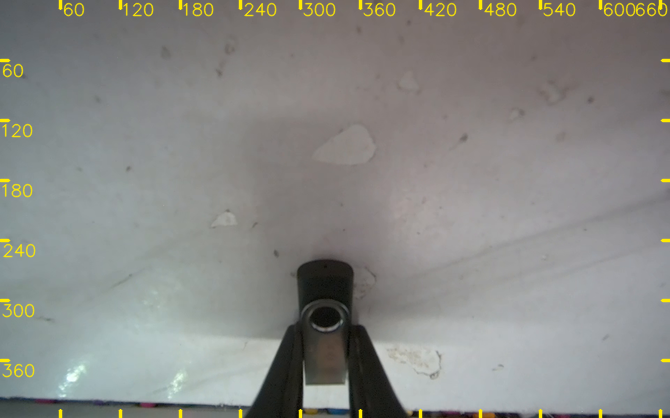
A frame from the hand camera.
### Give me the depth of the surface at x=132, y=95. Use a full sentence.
From the lens, the surface at x=132, y=95 is about 62 mm away.

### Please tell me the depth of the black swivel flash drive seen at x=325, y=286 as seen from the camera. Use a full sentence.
Looking through the camera, the black swivel flash drive seen at x=325, y=286 is about 82 mm away.

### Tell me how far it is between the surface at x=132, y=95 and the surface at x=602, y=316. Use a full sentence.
The Euclidean distance from the surface at x=132, y=95 to the surface at x=602, y=316 measures 182 mm.

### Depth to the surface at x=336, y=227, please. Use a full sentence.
The surface at x=336, y=227 appears at a camera distance of 79 mm.

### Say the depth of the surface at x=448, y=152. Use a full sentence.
From the lens, the surface at x=448, y=152 is about 69 mm away.

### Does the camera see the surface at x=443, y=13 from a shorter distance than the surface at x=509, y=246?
yes

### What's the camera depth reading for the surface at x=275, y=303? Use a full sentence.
Along the camera's viewing axis, the surface at x=275, y=303 is 93 mm out.

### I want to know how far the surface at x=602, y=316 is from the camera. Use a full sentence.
The surface at x=602, y=316 lies at roughly 97 mm from the camera.

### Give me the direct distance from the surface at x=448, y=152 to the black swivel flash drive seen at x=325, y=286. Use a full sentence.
Measured in 3D, the distance from the surface at x=448, y=152 to the black swivel flash drive seen at x=325, y=286 is 56 mm.

